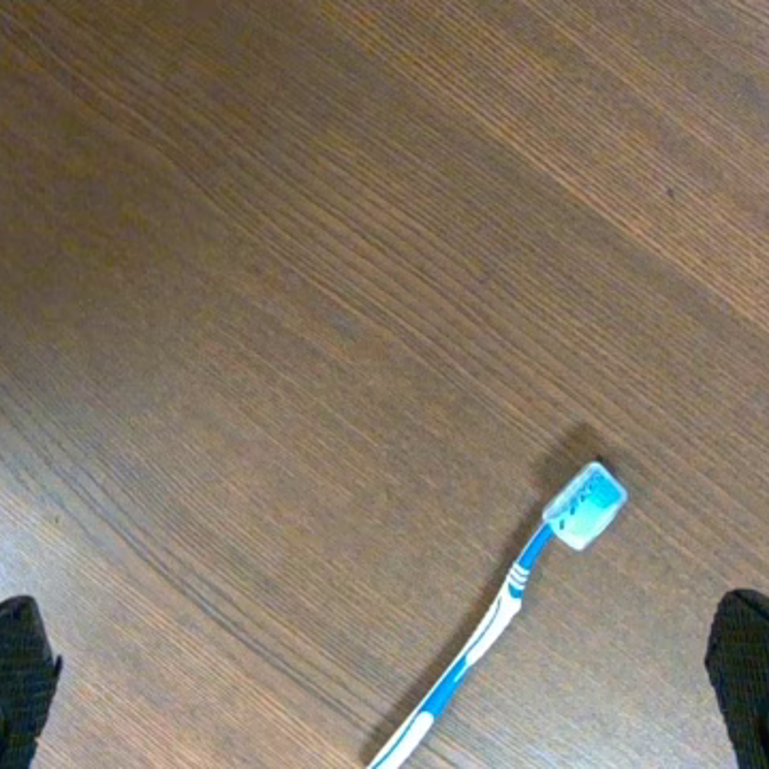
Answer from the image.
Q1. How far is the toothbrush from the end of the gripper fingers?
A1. 240 millimetres

